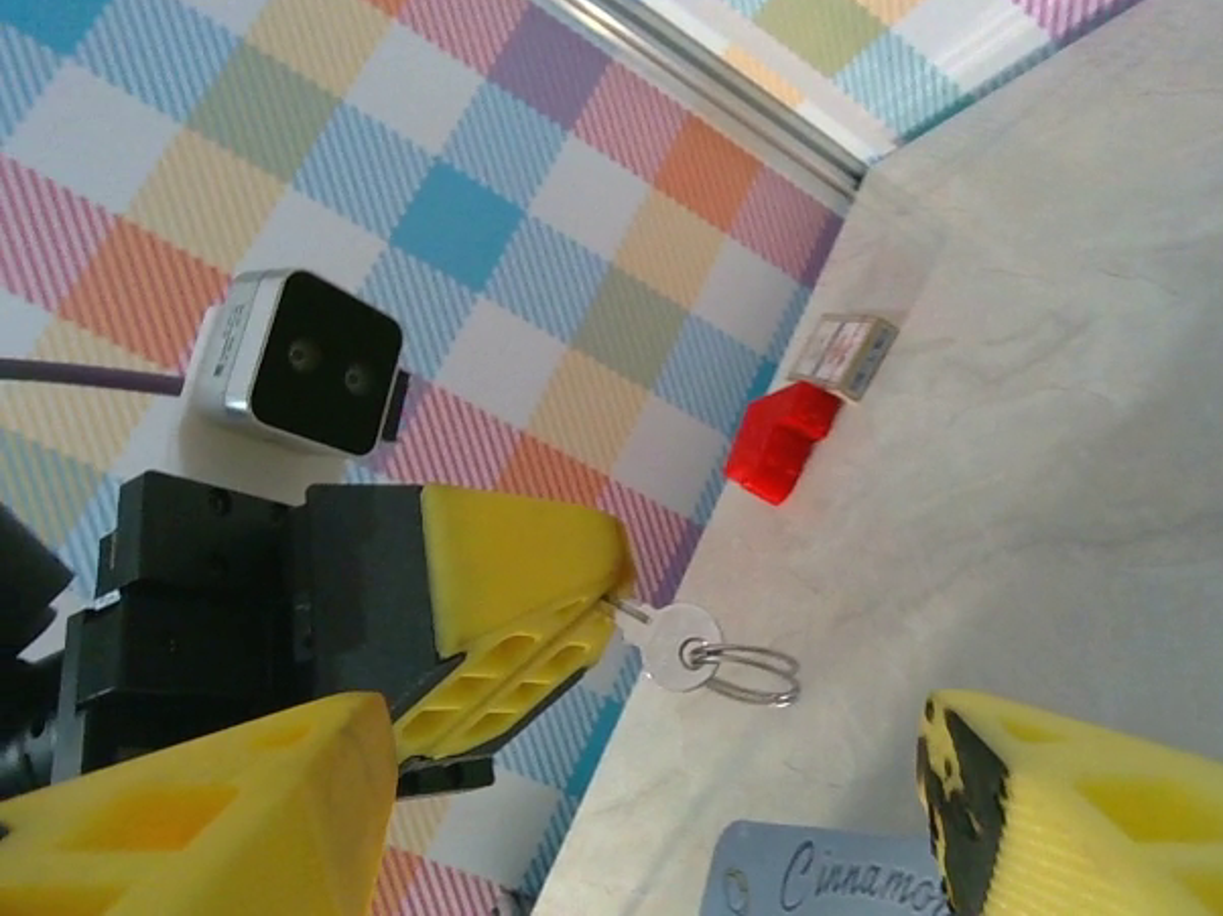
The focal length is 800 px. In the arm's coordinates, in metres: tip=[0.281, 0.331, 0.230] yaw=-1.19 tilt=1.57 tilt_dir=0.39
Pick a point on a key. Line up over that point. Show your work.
Key: at (671, 646)
Going straight down, the gripper lands: below the image
Offset right in the image ≈ -0.023 m
Offset up in the image ≈ 0.048 m
Image right, in the arm's axes = (cos(yaw), sin(yaw)) = (cos(-1.19), sin(-1.19)) = (0.372, -0.928)
Image up, in the arm's axes = (-sin(yaw), cos(yaw)) = (0.928, 0.372)
Move = offset right × image right + offset up × image up = -0.023 × (0.372, -0.928) + 0.048 × (0.928, 0.372) = (0.036, 0.039) m
New position = tip + move = (0.281, 0.331) + (0.036, 0.039) = (0.317, 0.370) m
Length of the move = √(0.036² + 0.039²) = 0.053 m
Lined up already (within 0.02 m)? 0.053 ≥ 0.02, so no
